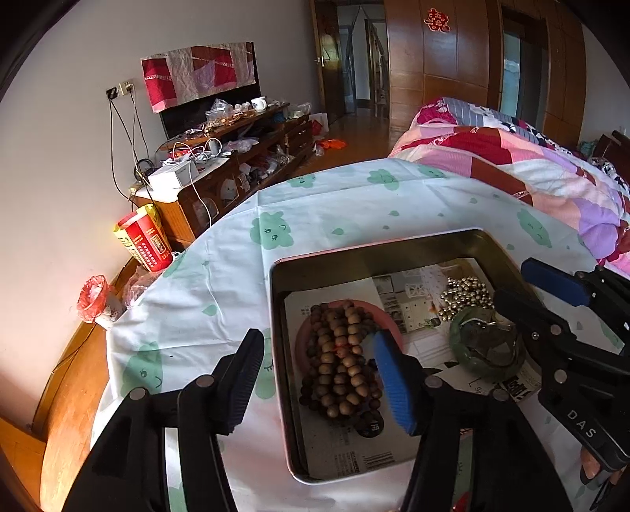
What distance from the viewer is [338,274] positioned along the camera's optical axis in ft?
0.645

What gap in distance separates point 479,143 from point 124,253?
5.573 ft

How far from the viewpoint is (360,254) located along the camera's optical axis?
7.20 inches

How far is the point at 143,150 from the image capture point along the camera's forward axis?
938 mm

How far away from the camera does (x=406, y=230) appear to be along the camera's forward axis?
254mm

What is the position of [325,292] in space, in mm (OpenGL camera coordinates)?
(7, -17, -203)

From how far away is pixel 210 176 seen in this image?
0.979m

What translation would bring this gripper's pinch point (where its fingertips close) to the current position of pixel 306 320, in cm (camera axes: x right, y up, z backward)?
(-0.8, -0.1, -4.6)

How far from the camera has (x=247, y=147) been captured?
1.181 meters

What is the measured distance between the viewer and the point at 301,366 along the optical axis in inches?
6.04

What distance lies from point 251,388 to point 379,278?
0.490ft

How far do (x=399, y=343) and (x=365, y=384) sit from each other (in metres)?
0.053

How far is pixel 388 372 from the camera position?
0.293ft

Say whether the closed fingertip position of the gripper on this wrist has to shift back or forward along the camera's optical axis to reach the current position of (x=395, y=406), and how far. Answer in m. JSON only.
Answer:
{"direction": "back", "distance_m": 0.055}

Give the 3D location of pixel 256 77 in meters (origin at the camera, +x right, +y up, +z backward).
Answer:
(-0.446, 1.424, -1.320)

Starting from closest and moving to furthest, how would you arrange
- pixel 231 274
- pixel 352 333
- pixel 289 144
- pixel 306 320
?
1. pixel 352 333
2. pixel 306 320
3. pixel 231 274
4. pixel 289 144

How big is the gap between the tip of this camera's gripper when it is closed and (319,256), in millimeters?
65

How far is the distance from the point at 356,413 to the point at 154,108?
4.571ft

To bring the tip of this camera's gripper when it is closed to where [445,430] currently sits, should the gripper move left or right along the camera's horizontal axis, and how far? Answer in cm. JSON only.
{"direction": "right", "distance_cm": 3.7}

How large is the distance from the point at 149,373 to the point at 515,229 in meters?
0.422

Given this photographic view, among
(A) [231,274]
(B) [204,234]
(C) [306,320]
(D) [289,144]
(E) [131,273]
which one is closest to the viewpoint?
(C) [306,320]

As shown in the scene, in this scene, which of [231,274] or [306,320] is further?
[231,274]

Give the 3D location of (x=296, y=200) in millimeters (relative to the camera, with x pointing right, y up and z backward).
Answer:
(-26, 88, -294)

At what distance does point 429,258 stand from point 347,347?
0.123 meters

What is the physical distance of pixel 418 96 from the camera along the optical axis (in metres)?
2.058

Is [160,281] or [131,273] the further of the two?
[131,273]

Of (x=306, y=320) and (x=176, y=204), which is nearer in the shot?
(x=306, y=320)
